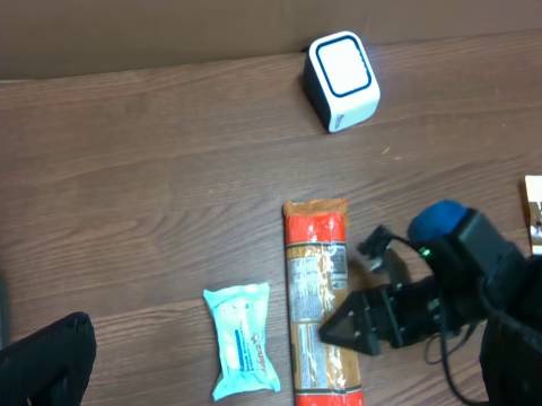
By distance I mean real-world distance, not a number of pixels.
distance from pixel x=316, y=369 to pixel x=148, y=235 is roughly 28.4 cm
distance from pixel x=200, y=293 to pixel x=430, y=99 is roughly 50.3 cm
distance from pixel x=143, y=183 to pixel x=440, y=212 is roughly 40.0 cm
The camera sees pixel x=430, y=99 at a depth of 63.4 cm.
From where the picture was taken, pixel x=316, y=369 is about 43.9 cm away.
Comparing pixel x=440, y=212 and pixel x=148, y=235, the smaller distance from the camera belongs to pixel x=440, y=212.
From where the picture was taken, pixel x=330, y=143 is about 58.6 cm away.
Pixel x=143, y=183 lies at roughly 53.9 cm from the camera.
